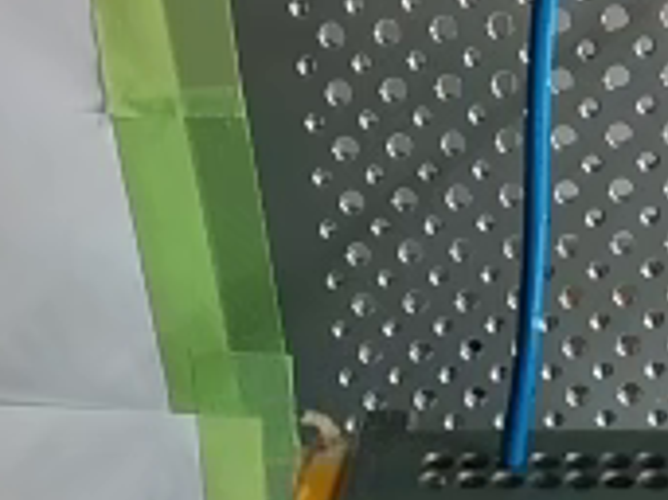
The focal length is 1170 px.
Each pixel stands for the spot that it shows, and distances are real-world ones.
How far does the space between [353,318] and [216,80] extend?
0.329 feet

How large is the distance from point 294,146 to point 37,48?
0.10 metres

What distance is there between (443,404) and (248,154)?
0.12 metres

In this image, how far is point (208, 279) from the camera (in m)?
0.46

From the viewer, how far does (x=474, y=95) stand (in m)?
0.42

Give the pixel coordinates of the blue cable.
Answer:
(533, 185)

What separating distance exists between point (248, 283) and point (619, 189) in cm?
14.6

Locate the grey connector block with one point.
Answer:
[544,486]

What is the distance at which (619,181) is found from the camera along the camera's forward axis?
1.366 ft

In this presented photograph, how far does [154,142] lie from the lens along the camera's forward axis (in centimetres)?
45.4

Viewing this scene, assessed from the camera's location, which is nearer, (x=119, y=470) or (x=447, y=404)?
(x=447, y=404)

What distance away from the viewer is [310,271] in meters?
0.45

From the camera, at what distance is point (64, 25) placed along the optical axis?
17.72 inches

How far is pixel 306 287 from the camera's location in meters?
0.46

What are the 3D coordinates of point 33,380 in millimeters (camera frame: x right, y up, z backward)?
(-119, -53, -497)

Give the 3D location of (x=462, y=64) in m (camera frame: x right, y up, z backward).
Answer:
(0.045, 0.066, -0.419)

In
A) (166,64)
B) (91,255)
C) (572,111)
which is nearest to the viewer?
(572,111)

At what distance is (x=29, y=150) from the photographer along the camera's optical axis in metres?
0.47

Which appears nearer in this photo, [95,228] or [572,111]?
[572,111]
